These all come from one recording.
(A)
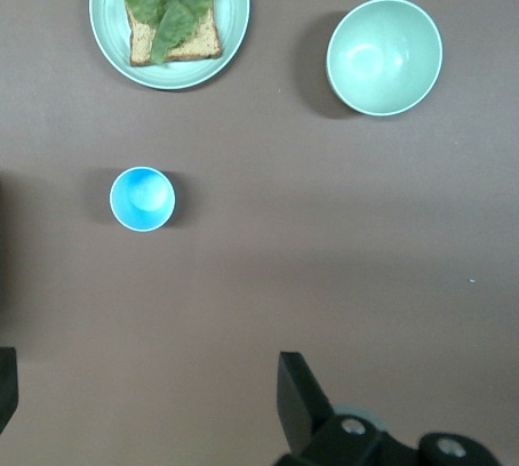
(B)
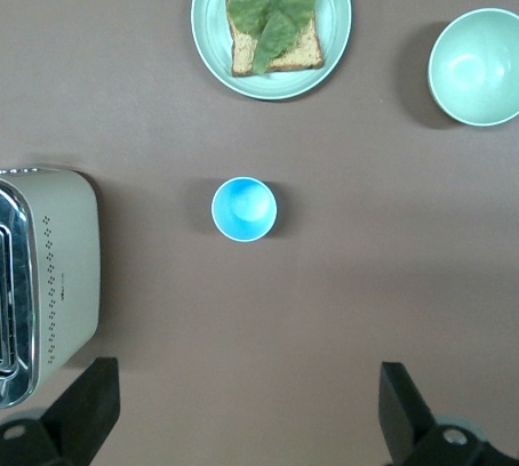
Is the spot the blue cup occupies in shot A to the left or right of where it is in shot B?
left
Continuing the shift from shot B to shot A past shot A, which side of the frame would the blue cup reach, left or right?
left
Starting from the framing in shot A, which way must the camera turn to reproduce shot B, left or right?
left
